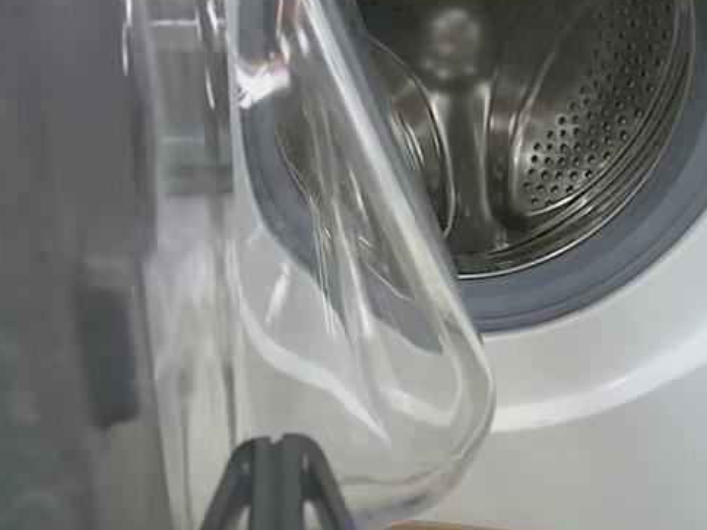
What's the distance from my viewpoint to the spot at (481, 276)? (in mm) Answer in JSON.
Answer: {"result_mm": 535}
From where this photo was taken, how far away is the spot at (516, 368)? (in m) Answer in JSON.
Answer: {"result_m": 0.545}
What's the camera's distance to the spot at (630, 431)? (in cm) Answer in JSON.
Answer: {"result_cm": 53.8}
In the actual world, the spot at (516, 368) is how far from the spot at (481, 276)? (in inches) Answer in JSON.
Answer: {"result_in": 2.9}
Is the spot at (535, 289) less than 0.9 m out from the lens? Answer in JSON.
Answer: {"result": true}
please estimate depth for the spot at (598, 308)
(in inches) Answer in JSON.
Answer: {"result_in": 20.5}
